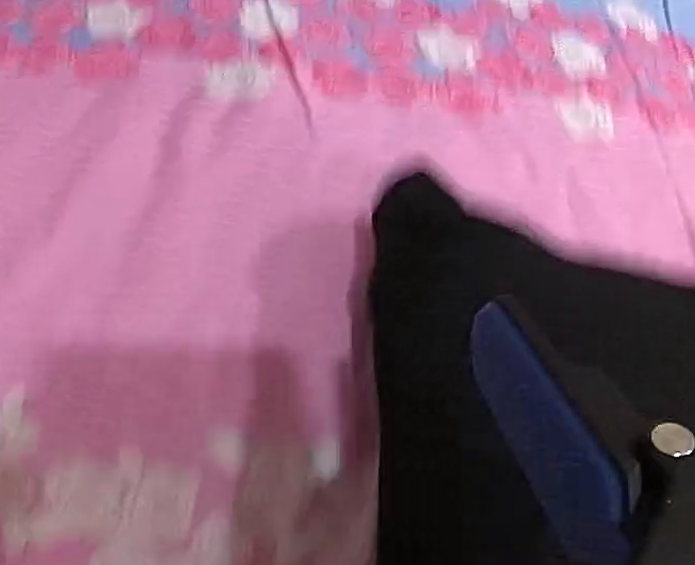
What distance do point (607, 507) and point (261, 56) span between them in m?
0.293

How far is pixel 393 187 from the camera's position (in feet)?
0.893

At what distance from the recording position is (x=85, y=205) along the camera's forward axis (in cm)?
25.3

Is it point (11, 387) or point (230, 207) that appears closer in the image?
point (11, 387)

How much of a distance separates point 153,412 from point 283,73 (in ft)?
0.604

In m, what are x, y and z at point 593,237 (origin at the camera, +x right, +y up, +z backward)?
(0.114, 0.016, -0.288)

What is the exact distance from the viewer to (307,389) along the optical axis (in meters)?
0.229

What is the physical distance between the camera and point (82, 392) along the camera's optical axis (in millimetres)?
212

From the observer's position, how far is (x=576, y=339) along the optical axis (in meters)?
0.231

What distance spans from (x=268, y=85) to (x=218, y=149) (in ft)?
0.163

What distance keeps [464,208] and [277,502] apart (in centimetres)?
13.2

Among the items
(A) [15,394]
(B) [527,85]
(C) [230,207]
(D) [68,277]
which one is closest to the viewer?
(A) [15,394]

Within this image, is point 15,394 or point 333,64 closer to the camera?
point 15,394

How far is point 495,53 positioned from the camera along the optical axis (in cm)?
35.1

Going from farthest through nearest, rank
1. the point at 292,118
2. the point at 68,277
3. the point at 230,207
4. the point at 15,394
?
the point at 292,118 → the point at 230,207 → the point at 68,277 → the point at 15,394

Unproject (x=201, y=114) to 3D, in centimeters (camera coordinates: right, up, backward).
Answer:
(-6.7, 7.7, -29.1)

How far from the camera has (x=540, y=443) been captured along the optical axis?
0.100 meters

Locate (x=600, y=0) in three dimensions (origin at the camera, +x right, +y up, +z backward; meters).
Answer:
(0.182, 0.180, -0.400)

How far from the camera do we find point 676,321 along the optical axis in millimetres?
243

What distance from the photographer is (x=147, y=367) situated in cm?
22.2

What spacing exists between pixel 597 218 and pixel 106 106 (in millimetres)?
238

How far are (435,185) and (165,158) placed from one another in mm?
116

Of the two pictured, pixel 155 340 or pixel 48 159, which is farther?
pixel 48 159
